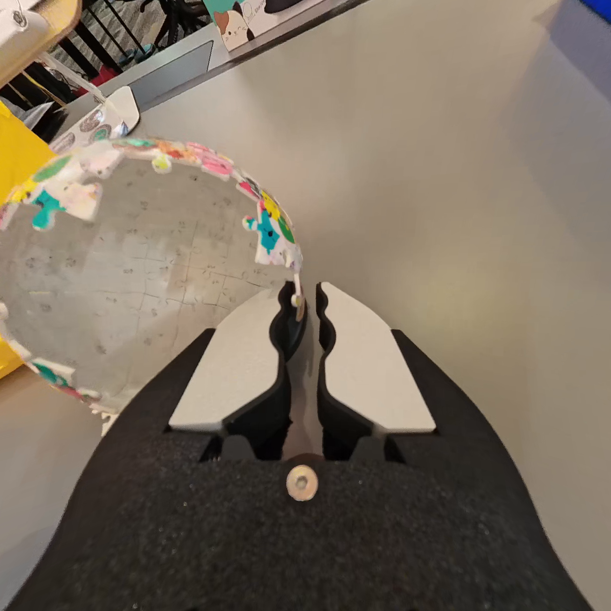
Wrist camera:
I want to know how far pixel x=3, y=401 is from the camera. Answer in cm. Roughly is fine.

26

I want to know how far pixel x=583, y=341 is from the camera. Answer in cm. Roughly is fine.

13

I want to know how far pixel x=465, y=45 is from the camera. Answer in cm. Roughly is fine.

22

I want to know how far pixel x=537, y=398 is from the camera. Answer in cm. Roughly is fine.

12

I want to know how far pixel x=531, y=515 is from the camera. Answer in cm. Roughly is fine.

5

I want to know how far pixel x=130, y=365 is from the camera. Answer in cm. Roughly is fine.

10

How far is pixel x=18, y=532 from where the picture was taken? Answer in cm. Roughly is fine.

20

